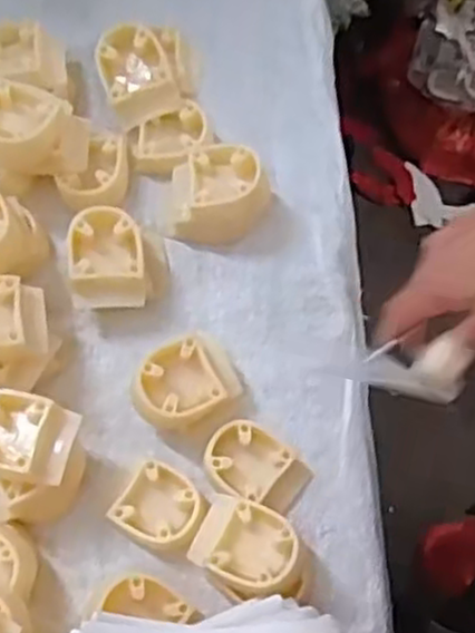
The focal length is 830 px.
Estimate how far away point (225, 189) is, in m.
0.526
